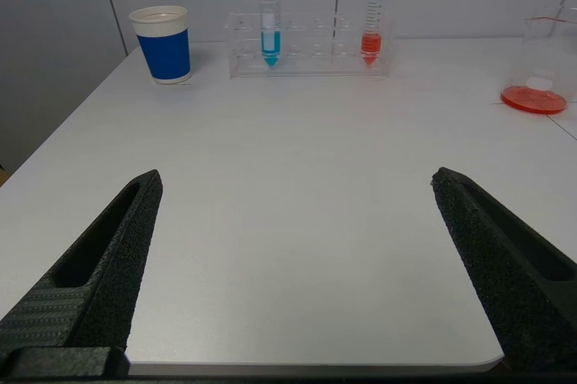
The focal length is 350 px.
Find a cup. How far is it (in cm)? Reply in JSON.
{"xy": [160, 22], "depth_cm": 44.8}
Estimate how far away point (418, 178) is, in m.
0.336
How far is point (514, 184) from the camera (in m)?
0.329
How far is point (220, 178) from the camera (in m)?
0.344
